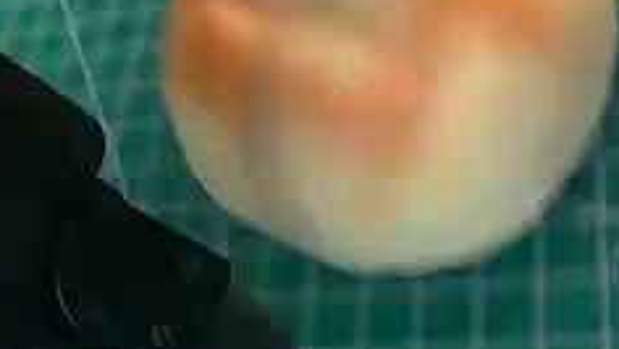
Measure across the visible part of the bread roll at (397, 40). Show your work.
Physical span ~ 6.7 cm
Edge pixels: (165, 49), (616, 33)
Span in pixels = sqrt((616 - 165)**2 + (49 - 33)**2) = 451 px
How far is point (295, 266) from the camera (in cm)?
17.5
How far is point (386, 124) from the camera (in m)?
0.137
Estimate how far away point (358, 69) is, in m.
0.137
